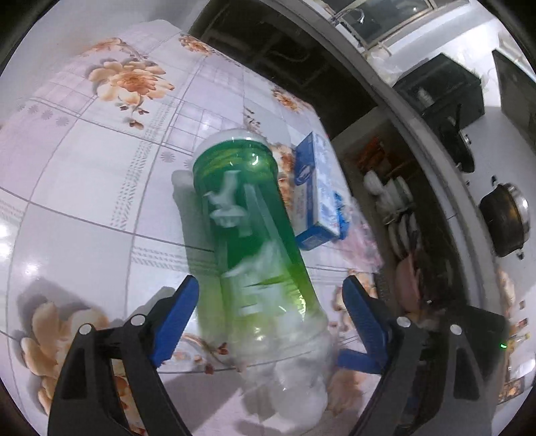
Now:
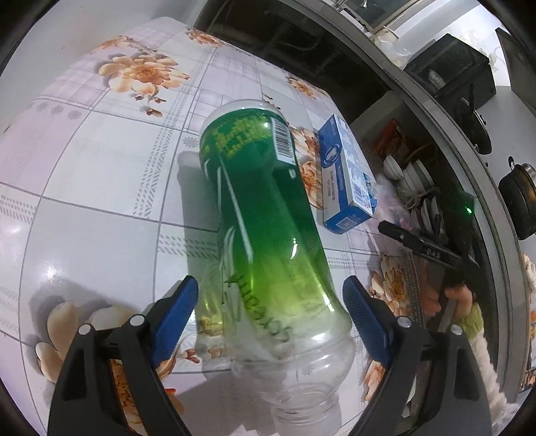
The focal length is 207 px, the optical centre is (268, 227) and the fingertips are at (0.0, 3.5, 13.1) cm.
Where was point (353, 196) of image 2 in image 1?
[319, 216]
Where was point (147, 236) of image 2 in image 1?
[122, 247]
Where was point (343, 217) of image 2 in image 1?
[309, 235]
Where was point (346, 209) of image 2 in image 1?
[311, 228]
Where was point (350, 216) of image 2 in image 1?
[315, 234]
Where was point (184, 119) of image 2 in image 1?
[164, 133]
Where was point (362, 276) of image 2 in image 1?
[326, 291]
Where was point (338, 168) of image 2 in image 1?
[309, 187]
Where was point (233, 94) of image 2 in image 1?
[215, 107]
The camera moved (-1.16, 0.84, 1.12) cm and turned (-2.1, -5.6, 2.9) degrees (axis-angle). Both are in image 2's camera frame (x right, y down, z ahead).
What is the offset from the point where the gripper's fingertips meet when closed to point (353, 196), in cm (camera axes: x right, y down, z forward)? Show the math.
Same point in image 1: (319, 216)
Lens distortion: too large to triangulate
Depth ≈ 18.8 cm
Right of the camera ≈ 8.3 cm
Down from the camera ≈ -3.0 cm
From the fingertips = (right, down, depth) - fingertips = (8.3, -3.0, 18.8) - (0.0, 3.5, 13.1) = (8.3, -6.5, 5.7) cm
Is that point where the fingertips would close? no
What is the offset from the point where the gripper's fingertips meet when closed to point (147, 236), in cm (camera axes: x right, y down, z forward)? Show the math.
Same point in image 1: (122, 247)
Lens distortion: too large to triangulate
Depth ≈ 11.7 cm
Right of the camera ≈ -7.8 cm
Down from the camera ≈ 0.6 cm
From the fingertips = (right, down, depth) - fingertips = (-7.8, 0.6, 11.7) - (0.0, 3.5, 13.1) = (-7.8, -2.9, -1.4) cm
Is that point where the fingertips would close? no
